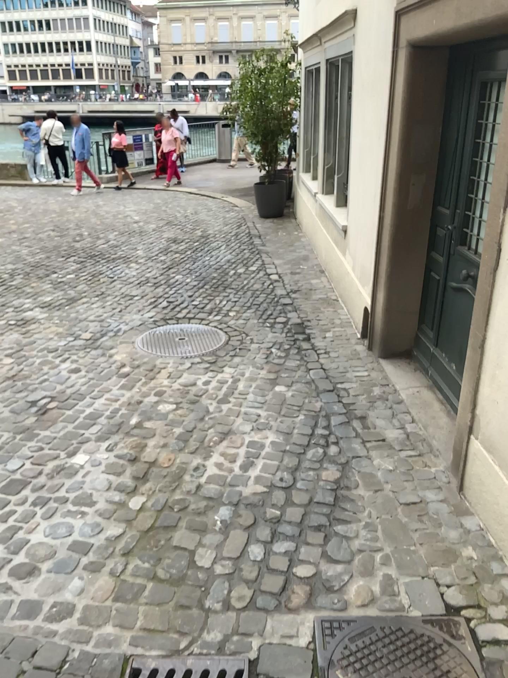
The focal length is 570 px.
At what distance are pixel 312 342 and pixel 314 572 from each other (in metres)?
2.31

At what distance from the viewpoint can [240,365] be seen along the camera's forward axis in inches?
154

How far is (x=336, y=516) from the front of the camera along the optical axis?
2461 millimetres

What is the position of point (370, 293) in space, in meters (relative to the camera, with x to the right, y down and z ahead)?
(0.81, -0.26, 3.94)

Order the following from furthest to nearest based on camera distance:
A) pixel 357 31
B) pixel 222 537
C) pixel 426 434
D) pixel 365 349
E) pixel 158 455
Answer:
1. pixel 357 31
2. pixel 365 349
3. pixel 426 434
4. pixel 158 455
5. pixel 222 537

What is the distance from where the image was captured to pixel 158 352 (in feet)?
13.5

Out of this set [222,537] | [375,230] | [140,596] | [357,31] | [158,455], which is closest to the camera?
[140,596]

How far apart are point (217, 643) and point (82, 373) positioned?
7.46 ft

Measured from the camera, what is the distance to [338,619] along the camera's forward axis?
194cm

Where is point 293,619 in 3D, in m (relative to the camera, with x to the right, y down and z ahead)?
(0.14, 0.99, 1.95)

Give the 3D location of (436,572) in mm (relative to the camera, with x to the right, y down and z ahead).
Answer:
(692, 905, 2143)

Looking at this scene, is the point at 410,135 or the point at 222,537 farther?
the point at 410,135

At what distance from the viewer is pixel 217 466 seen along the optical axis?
2.81 m

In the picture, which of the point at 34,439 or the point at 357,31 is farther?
the point at 357,31

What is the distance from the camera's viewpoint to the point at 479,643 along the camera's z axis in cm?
187

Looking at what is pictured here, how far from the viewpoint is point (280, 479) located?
2719 mm

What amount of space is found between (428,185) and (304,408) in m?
1.62

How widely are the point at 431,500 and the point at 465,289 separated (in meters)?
1.27

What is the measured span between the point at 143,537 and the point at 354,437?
4.23ft

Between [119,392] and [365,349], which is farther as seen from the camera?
[365,349]

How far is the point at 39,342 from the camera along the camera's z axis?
430 cm

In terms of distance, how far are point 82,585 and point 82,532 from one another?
293mm

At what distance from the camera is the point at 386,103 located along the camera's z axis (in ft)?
11.5
